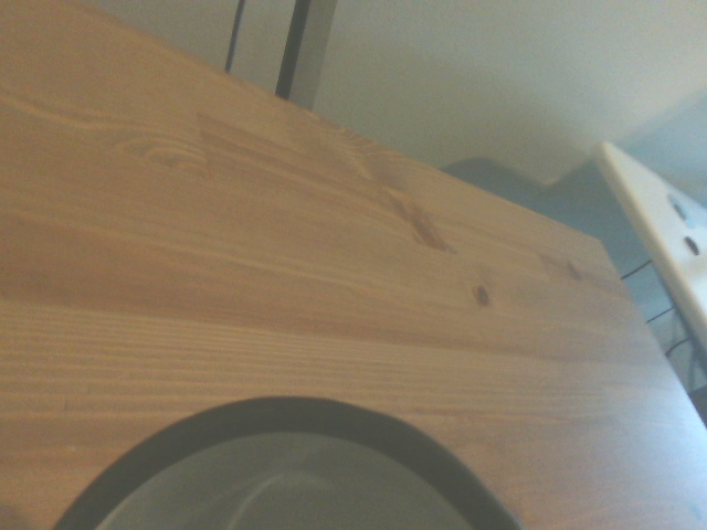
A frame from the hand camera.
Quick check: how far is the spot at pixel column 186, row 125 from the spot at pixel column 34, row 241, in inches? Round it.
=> 5 inches or so.
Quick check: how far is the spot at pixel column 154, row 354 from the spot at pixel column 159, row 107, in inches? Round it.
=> 5 inches or so.
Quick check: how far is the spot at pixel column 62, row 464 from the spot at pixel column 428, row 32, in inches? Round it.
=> 25 inches or so.
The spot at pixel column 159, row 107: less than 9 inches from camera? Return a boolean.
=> False
